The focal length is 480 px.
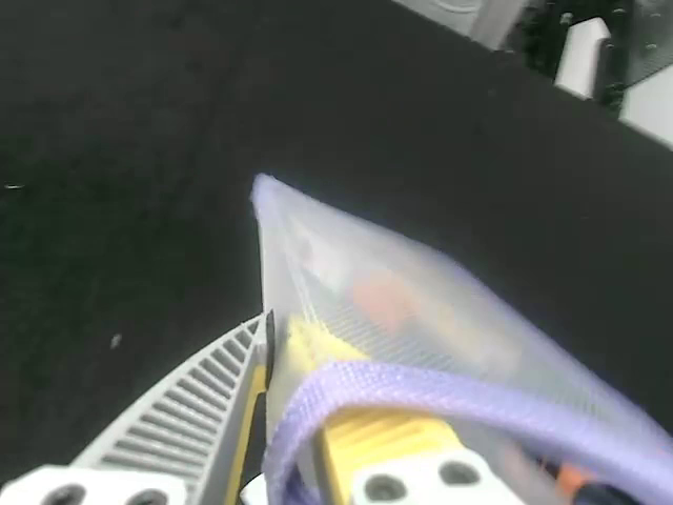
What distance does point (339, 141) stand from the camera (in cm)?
38.2

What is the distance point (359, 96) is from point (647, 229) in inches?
11.24

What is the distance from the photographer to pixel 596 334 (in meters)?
0.397

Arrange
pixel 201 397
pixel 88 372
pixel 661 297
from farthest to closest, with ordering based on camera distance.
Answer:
pixel 661 297, pixel 88 372, pixel 201 397

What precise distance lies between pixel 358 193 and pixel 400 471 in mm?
313

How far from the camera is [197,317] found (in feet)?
1.083

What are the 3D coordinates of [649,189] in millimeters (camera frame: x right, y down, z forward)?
(298, -52, 441)

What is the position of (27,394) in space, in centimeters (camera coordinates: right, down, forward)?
(-18.4, 9.1, 29.7)

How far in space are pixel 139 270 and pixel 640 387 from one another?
0.406m

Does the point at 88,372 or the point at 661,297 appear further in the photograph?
the point at 661,297

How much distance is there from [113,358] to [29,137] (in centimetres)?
16.3

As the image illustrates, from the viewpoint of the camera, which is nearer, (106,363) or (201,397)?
(201,397)

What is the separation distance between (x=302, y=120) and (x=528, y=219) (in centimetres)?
20.7

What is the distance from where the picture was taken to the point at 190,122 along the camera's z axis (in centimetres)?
35.8

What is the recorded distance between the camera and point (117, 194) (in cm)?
33.6

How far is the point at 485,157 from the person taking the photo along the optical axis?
409 millimetres

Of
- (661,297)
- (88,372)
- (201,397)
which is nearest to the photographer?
(201,397)

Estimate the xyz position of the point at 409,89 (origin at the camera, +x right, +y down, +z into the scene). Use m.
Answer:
(0.072, -0.133, 0.407)

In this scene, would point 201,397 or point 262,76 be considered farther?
point 262,76

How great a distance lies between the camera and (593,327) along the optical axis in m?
0.397

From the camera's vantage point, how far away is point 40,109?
336mm

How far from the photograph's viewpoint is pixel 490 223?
0.397 meters

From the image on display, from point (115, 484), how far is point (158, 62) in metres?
0.355
